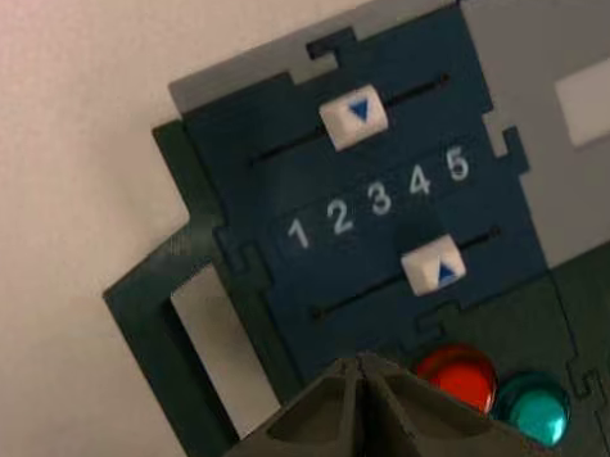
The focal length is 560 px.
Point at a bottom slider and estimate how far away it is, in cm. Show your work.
Pixel: (432, 265)
Edges: (406, 278), (460, 254)
Size in the image = √((460 - 406)² + (278 - 254)²) = 59 px
Actual size ≈ 2.0 cm
Depth = focal length × actual size / size in the image = 560 × 2.0 / 59 = 19.0 cm
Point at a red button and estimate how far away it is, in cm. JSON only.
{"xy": [459, 375], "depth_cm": 19.6}
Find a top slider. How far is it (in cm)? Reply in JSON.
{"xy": [355, 117], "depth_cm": 16.8}
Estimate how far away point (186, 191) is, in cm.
17.8
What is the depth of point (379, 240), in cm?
19.1
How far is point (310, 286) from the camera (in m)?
0.190
